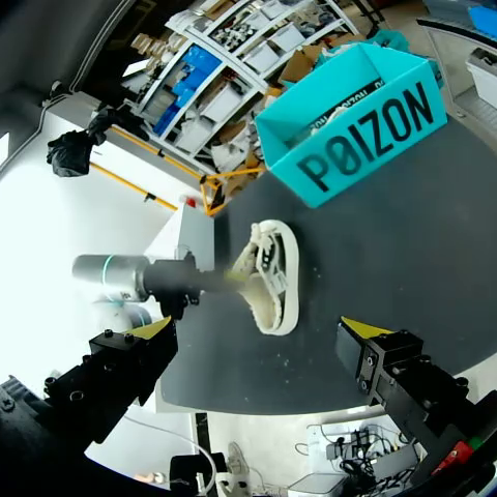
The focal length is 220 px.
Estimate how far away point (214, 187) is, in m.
2.557
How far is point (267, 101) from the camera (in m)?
1.761
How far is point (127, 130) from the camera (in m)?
1.687
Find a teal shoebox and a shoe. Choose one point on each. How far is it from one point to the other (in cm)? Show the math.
Teal shoebox: pixel (386, 87), depth ≈ 24.5 cm
Shoe: pixel (267, 264), depth ≈ 40.9 cm
Difference in the image plane ≈ 35.8 cm
Depth difference = 40.9 − 24.5 = 16.4 cm
Distance = √(difference in the image plane² + depth difference²) = √(35.8² + 16.4²) = 39.4 cm
